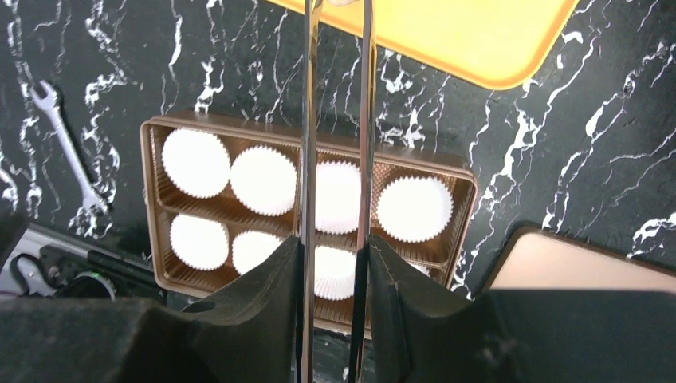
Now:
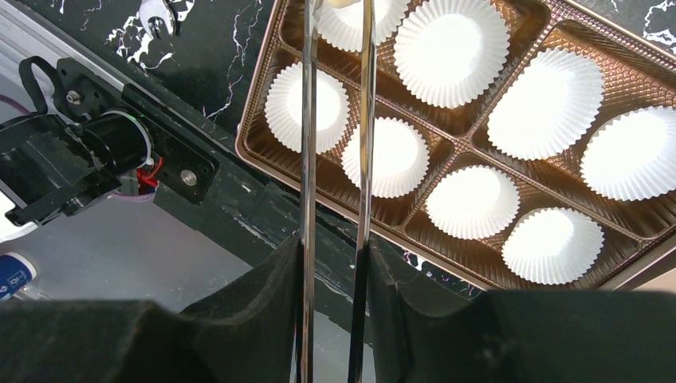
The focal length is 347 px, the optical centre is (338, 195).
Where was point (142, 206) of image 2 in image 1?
hidden
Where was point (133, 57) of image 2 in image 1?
[88, 233]
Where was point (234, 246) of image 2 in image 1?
hidden
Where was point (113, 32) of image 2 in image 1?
[71, 221]
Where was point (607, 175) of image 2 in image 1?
[402, 228]
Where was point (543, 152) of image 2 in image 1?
[354, 225]
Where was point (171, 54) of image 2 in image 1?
[111, 224]
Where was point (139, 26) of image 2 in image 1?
[86, 213]
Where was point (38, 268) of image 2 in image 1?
out of view
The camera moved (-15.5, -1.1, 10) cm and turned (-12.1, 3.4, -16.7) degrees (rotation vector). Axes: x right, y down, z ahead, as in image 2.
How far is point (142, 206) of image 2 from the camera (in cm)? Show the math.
Match in image 1: hidden, so can't triangulate
Depth by eye: about 44.7 cm
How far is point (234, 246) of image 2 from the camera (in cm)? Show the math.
Match in image 1: hidden, so can't triangulate
Depth by eye: about 43.6 cm
